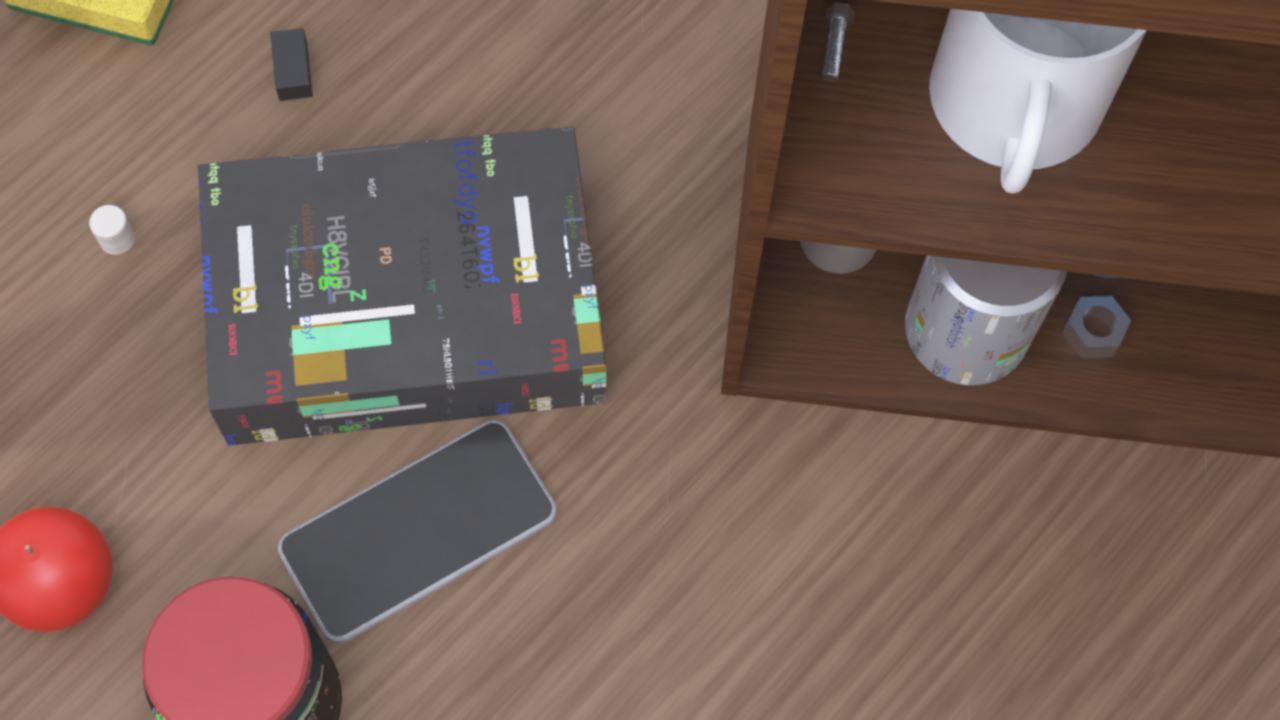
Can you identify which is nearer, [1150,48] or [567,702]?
[1150,48]

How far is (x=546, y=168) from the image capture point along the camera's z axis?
1.117 m

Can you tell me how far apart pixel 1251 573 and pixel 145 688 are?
615mm

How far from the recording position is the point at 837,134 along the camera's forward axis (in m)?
0.944

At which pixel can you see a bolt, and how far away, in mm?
[838,26], 956 mm

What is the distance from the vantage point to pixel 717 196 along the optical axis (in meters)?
1.180

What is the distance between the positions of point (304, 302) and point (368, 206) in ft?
0.227

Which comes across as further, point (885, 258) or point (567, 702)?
point (885, 258)

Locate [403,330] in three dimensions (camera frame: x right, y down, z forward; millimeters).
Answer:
(-133, -17, 1077)

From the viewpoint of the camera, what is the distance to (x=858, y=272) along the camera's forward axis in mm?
1152

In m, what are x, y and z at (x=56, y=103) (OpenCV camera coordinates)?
(-0.365, -0.160, 1.196)

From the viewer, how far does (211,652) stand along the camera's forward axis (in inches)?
37.50

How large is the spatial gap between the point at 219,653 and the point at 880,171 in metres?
0.405

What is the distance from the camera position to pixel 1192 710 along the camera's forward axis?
1.064 meters

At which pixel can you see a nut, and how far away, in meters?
(1104, 313), 1.135 meters

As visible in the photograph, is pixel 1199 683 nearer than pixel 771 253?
Yes

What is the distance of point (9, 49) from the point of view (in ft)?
3.969

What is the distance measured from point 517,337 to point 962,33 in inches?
12.77

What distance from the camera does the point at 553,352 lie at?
107.4 cm
